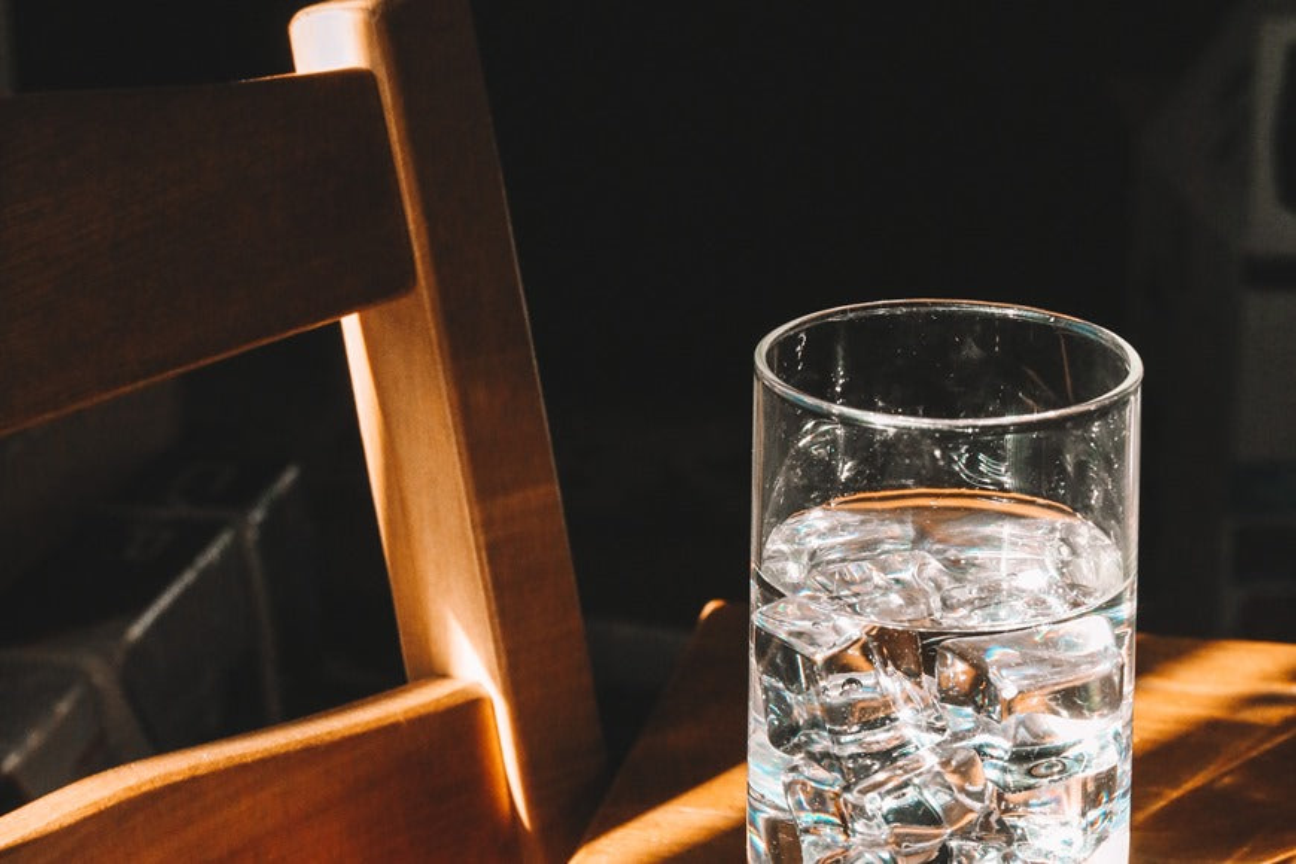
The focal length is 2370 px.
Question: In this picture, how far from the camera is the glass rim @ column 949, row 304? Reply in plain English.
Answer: From where the picture was taken, the glass rim @ column 949, row 304 is about 48.4 cm away.

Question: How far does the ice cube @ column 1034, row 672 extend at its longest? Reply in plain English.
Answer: In the real world, the longest dimension of the ice cube @ column 1034, row 672 is about 3.4 cm.

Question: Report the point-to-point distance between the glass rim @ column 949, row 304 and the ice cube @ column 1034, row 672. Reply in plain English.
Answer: As the crow flies, the glass rim @ column 949, row 304 to the ice cube @ column 1034, row 672 is 8.7 cm.

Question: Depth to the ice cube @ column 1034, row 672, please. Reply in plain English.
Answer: The ice cube @ column 1034, row 672 lies at roughly 43.3 cm from the camera.

